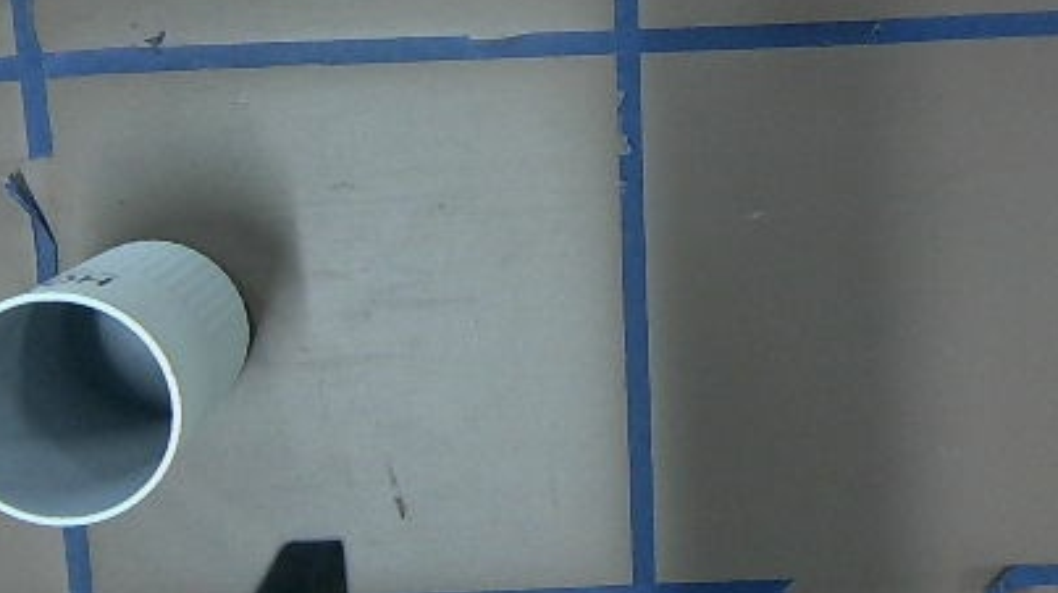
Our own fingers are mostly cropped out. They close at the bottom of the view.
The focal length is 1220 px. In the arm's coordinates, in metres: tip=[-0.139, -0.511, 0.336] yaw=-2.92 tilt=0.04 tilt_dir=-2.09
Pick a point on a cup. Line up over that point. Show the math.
Cup: at (72, 387)
Where the gripper would land: (630, 207)
Offset right in the image ~ -0.224 m
Offset up in the image ~ -0.063 m
Image right, in the arm's axes = (cos(yaw), sin(yaw)) = (cos(-2.92), sin(-2.92)) = (-0.976, -0.220)
Image up, in the arm's axes = (-sin(yaw), cos(yaw)) = (0.220, -0.976)
Move = offset right * image right + offset up * image up = -0.224 * (-0.976, -0.220) + (-0.063) * (0.220, -0.976) = (0.205, 0.111) m
Target = tip + move = (-0.139, -0.511) + (0.205, 0.111) = (0.066, -0.400) m
Length of the move = sqrt(0.205**2 + 0.111**2) = 0.233 m
Already lined up (within 0.02 m)? 0.233 >= 0.02, so no
